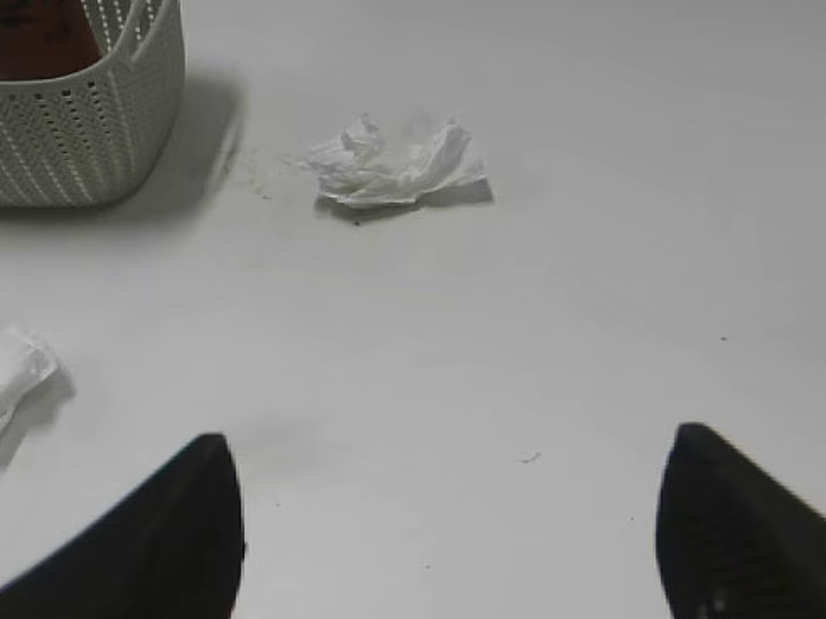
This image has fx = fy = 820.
**Tell me how much farther the gripper must advance to line up with the can at <22, 12>. Answer in inches. Just the number.**
12.8

**on the wrist cam picture how far up or down is the can at <22, 12> from where the fingers aim
Answer in inches. Just the number. Use signs: + is down.**
-1.8

**how far do I still have to push forward to be even with the basket at <58, 135>
Answer in inches. Just the number.**
11.7

